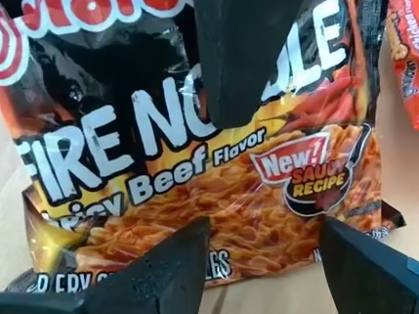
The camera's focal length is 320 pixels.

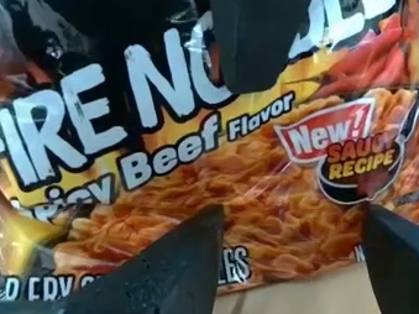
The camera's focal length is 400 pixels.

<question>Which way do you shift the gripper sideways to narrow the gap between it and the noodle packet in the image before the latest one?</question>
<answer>left</answer>
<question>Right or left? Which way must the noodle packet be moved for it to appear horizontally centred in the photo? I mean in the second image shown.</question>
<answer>right</answer>
